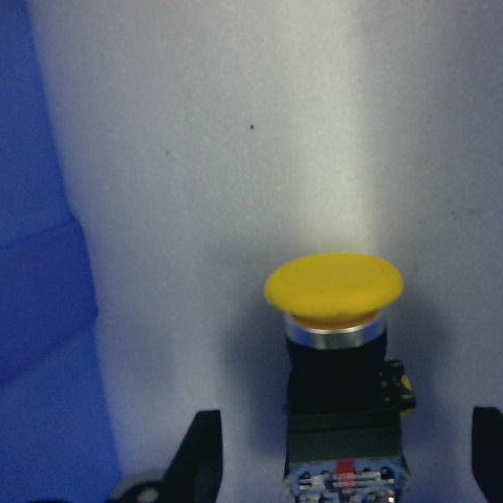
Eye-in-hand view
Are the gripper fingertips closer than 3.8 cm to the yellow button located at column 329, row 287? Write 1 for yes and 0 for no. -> 0
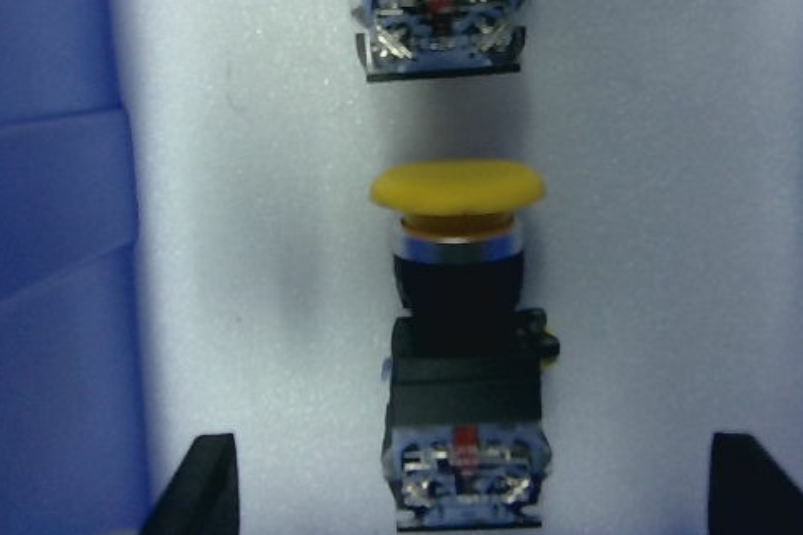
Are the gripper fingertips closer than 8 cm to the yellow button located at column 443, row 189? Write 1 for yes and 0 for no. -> 1
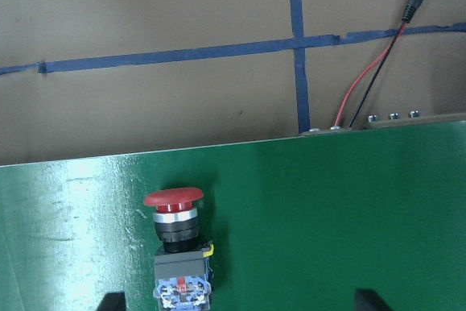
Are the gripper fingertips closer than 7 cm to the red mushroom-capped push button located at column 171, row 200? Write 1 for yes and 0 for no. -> 0
